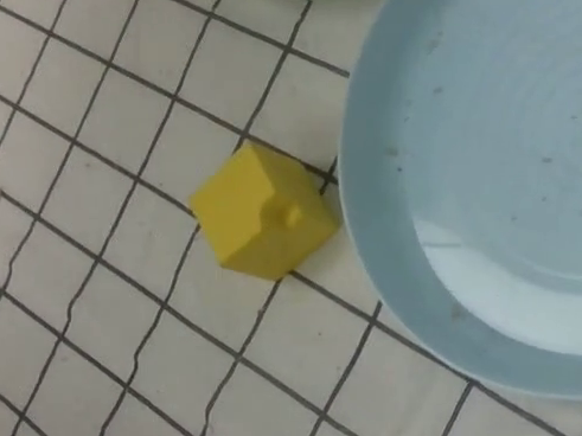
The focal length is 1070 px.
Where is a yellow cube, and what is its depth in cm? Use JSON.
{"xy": [268, 222], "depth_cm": 39.2}
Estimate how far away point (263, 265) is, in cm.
40.8
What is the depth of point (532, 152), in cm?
37.4
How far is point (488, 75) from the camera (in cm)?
39.0
